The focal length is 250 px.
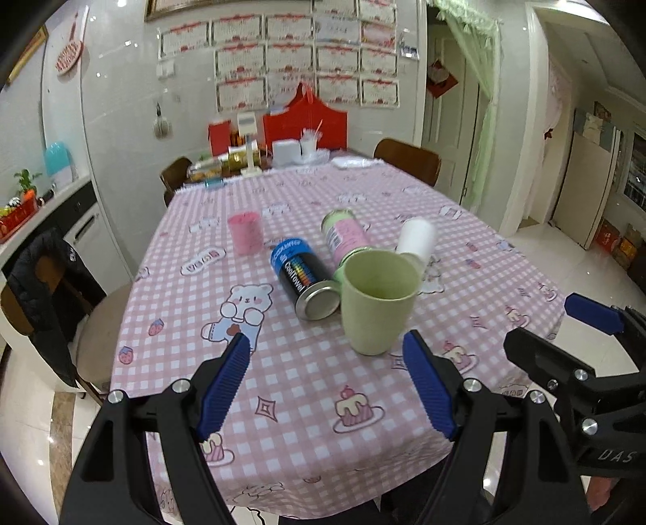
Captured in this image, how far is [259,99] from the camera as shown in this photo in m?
1.071

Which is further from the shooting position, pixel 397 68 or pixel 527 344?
pixel 397 68

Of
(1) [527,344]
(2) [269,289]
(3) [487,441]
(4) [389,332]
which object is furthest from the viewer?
(2) [269,289]

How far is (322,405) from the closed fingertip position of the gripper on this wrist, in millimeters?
147

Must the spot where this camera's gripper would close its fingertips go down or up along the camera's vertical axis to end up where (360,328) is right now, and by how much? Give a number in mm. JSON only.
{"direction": "down", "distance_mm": 24}

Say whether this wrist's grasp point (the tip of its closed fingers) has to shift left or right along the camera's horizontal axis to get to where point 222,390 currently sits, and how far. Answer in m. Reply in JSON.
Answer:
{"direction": "left", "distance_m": 0.039}

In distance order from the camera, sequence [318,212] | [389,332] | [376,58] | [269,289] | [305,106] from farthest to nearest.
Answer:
[376,58], [305,106], [318,212], [269,289], [389,332]

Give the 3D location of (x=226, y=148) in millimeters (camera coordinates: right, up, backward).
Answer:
(-481, 591, -1041)

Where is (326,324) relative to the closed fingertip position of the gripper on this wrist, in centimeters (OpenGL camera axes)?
(0.2, -3.6, -19.0)

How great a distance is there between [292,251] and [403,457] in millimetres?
304

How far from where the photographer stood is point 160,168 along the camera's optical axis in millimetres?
1078

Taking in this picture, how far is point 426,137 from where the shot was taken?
7.113 feet

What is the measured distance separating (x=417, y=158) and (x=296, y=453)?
109.6cm

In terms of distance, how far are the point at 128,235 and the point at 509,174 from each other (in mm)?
3033

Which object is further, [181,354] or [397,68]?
[397,68]

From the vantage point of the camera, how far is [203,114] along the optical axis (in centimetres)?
100.8

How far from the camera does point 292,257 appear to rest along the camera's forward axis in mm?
327

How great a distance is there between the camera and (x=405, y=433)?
202 mm

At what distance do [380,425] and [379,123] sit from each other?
5.332 ft

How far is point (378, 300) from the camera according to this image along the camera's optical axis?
8.28 inches

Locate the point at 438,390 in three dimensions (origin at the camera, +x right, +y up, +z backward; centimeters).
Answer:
(4.0, -4.3, -7.4)

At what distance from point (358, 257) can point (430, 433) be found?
21.2 centimetres

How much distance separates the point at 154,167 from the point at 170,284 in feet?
3.728

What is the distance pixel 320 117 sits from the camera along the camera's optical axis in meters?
1.057

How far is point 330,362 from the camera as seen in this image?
275 mm

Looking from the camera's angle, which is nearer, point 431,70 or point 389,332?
point 389,332

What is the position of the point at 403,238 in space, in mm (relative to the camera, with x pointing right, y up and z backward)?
(127, 52, -392)
